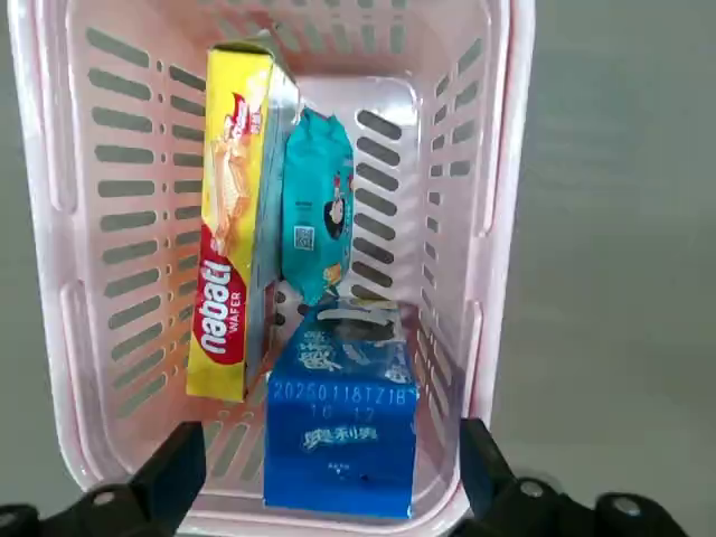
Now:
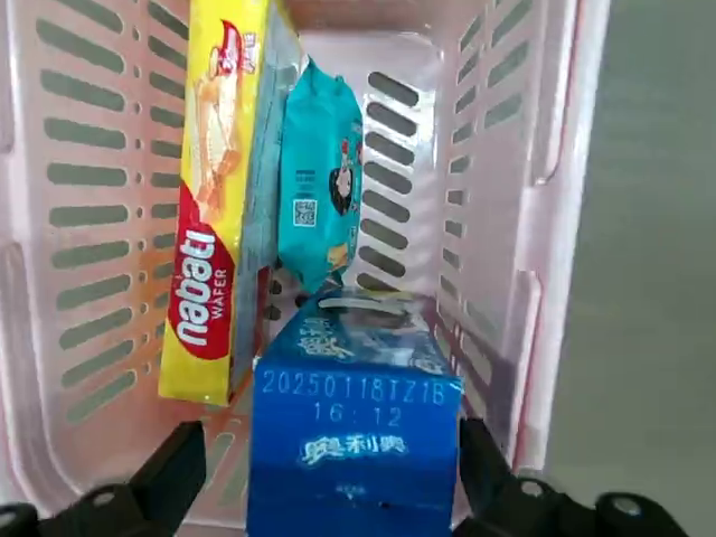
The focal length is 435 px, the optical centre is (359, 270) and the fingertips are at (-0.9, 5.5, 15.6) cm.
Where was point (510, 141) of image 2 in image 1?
[464, 195]
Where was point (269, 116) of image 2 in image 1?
[272, 163]
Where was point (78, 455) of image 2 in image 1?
[127, 441]
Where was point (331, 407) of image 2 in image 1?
[323, 408]
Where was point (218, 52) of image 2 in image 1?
[230, 119]
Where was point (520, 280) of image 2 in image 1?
[469, 307]
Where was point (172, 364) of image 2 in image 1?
[197, 368]
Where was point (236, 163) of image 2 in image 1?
[247, 207]
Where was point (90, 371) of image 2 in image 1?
[133, 376]
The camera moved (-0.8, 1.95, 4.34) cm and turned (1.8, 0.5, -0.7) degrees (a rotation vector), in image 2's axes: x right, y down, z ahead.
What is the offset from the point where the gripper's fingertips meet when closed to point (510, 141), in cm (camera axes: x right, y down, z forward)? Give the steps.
Match in image 1: (464, 195)
Lens distortion: small
With the camera's turn undone = (464, 195) rotated by (-1.8, -0.5, 0.7) degrees = (460, 210)
Disparity in y = 210 - 141 = 69 px
Pixels from centre = 210 - 270 = -60 px
Depth = (focal length · move down - pixels from centre · move ahead) / disparity = (435 · 1.95 - (-60) · 4.34) / 69 = (848.25 - (-260.4)) / 69 = 1108.65 / 69 = 16.1 cm
Right of the camera = (x - centre x) · depth / focal length = (510 - 359) · 16.1 / 435 = 5.6 cm
Down from the camera = (y - centre y) · depth / focal length = (141 - 270) · 16.1 / 435 = -4.8 cm
Offset = (right, down, depth) - fingertips = (5.6, -4.8, 16.1) - (-0.9, 5.5, 15.6) = (6.5, -10.3, 0.5) cm
Would closing now pinch that exact spot? no
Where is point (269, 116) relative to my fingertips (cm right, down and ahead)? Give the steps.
Match in image 1: (272, 163)
Lens distortion: small
With the camera's turn undone = (272, 163) rotated by (-1.8, -0.5, 0.7) degrees = (270, 176)
Disparity in y = 176 - 116 = 60 px
Pixels from centre = 176 - 270 = -94 px
Depth = (focal length · move down - pixels from centre · move ahead) / disparity = (435 · 1.95 - (-94) · 4.34) / 60 = (848.25 - (-407.96)) / 60 = 1256.21 / 60 = 20.9 cm
Right of the camera = (x - centre x) · depth / focal length = (269 - 359) · 20.9 / 435 = -4.3 cm
Down from the camera = (y - centre y) · depth / focal length = (116 - 270) · 20.9 / 435 = -7.4 cm
Offset = (right, down, depth) - fingertips = (-4.3, -7.4, 20.9) - (-0.9, 5.5, 15.6) = (-3.4, -12.9, 5.3) cm
Would closing now pinch that exact spot? no
